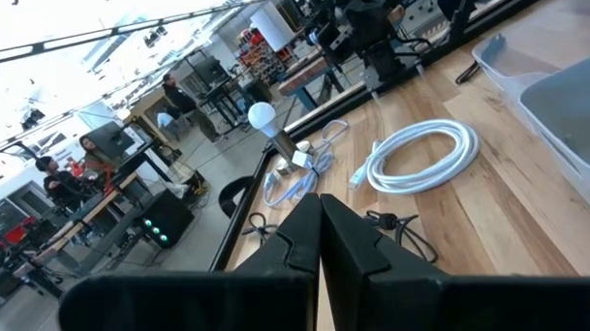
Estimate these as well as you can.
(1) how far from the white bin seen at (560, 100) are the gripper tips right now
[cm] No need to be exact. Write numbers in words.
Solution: Twenty-eight centimetres.
